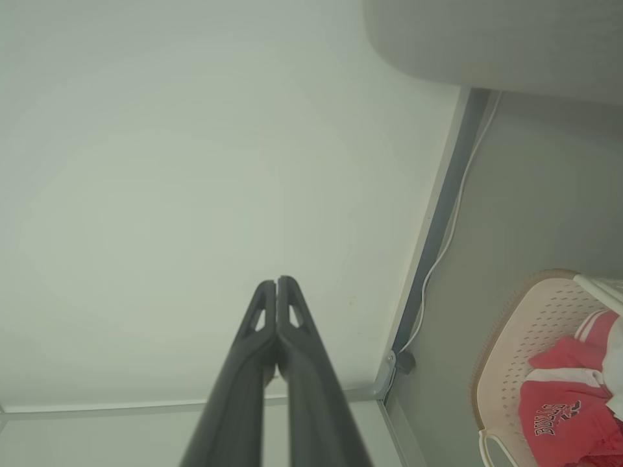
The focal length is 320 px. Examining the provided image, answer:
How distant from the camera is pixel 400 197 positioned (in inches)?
31.68

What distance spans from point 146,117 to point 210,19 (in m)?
0.212

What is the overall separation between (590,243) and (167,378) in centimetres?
102.5

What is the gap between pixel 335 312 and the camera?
2.994ft

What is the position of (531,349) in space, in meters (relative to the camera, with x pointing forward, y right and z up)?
(0.485, 0.317, -0.168)

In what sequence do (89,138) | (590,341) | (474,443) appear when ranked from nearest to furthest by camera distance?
1. (590,341)
2. (89,138)
3. (474,443)

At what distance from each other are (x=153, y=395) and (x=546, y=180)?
3.683 feet

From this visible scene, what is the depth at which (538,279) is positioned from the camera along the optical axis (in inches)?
16.46

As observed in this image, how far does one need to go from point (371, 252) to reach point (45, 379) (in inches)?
39.65

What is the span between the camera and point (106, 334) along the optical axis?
79.6 cm

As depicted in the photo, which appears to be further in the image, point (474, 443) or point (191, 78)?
point (474, 443)

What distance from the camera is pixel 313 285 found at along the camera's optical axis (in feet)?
2.813

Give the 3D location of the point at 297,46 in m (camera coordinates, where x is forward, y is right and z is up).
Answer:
(0.624, -0.029, 0.349)

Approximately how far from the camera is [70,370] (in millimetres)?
820

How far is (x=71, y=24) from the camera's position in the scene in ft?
1.715

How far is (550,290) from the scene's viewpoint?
431 millimetres

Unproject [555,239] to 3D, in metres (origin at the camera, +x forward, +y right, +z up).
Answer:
(0.570, 0.401, -0.010)

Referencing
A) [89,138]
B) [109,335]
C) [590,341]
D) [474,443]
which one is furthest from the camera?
[109,335]

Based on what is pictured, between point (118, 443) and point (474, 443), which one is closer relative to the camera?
point (474, 443)

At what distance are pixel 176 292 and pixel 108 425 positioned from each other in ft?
1.777

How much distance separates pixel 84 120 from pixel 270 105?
36.4cm

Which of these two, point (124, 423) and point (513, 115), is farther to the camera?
point (124, 423)

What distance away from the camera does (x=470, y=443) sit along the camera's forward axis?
72.0cm
